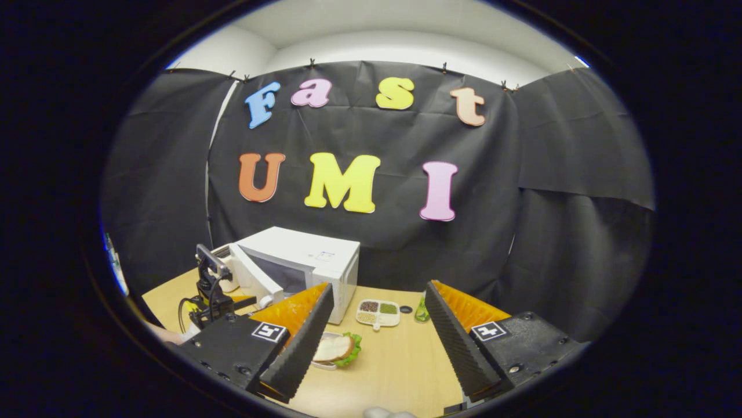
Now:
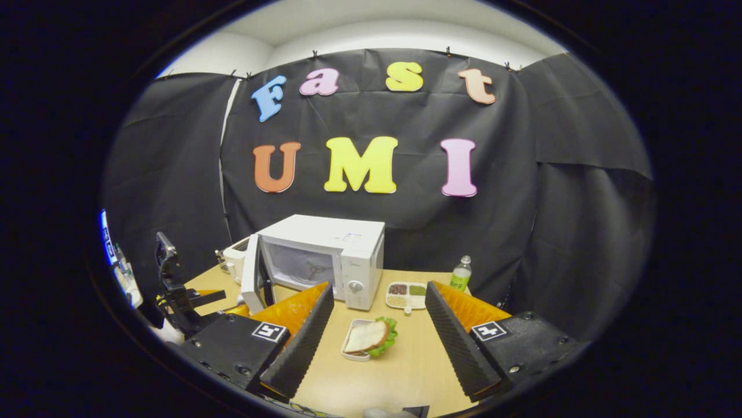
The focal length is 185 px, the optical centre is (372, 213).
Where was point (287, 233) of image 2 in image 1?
[263, 246]
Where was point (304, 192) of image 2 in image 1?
[285, 204]
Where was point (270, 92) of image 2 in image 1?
[263, 98]
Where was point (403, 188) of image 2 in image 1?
[381, 208]
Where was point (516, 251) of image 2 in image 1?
[492, 273]
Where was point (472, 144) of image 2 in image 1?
[454, 168]
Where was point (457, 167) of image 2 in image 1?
[437, 191]
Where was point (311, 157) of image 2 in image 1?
[294, 170]
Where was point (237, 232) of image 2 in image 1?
[218, 237]
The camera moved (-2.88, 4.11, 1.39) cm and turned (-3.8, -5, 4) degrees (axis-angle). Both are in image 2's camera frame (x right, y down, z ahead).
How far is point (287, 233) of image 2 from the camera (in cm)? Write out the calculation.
Match in image 1: (263, 246)
Lens distortion: too large to triangulate
Depth: about 56.7 cm
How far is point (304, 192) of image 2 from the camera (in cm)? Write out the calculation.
Match in image 1: (285, 204)
Lens distortion: too large to triangulate
Depth: about 90.3 cm
